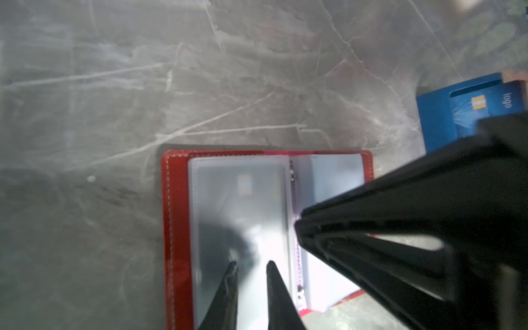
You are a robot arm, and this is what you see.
remaining TCP advance to the blue VIP credit card?
Answer: ~4.5 in.
Left of the end effector or right of it, where's the blue VIP credit card?
Answer: Right.
Gripper vs the blue VIP credit card in the camera picture: move up or move down to point straight at it?
Answer: Up.
